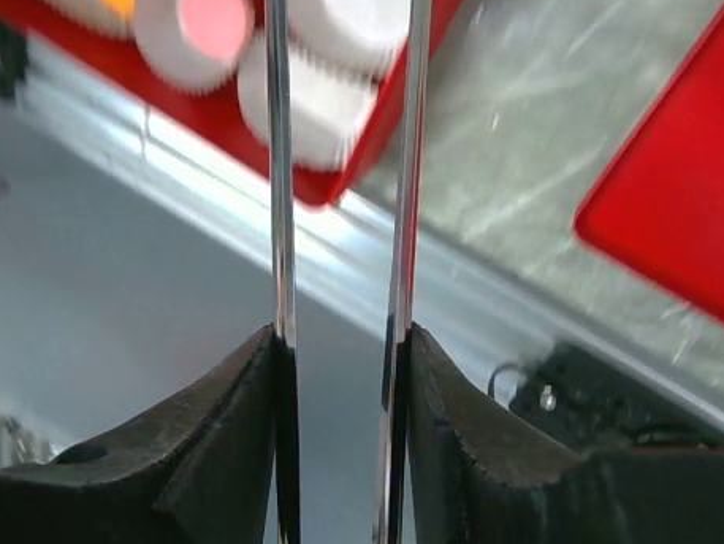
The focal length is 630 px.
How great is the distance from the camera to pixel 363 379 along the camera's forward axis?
46.2 cm

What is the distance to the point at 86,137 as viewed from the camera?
1.482 feet

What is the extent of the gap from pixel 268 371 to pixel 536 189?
0.843ft

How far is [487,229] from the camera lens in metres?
0.362

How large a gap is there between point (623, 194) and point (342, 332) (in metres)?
0.212

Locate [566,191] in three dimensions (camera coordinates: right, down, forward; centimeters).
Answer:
(10.9, -4.3, 33.2)

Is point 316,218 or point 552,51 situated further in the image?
point 316,218

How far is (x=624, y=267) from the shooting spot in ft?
1.112

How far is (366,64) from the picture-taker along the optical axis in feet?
1.059

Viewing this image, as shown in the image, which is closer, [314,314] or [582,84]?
[582,84]

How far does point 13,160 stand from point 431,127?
1.158 feet

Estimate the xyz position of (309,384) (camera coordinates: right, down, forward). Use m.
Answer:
(-0.041, 0.088, 0.489)

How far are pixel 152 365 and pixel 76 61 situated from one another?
0.961ft

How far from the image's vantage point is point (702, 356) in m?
0.348

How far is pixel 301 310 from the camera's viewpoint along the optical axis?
0.452 metres

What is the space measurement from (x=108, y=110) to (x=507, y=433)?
422 millimetres

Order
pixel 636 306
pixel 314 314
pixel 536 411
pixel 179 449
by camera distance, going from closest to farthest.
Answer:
pixel 179 449 < pixel 636 306 < pixel 536 411 < pixel 314 314

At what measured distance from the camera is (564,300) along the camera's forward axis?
1.199ft

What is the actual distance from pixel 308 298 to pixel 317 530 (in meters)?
0.265

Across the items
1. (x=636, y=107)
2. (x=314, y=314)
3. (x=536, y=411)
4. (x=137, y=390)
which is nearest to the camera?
(x=636, y=107)

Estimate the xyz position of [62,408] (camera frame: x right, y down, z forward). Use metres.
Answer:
(-0.321, 0.146, 0.667)

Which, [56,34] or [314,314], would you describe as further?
[314,314]

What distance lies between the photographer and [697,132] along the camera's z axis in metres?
0.290
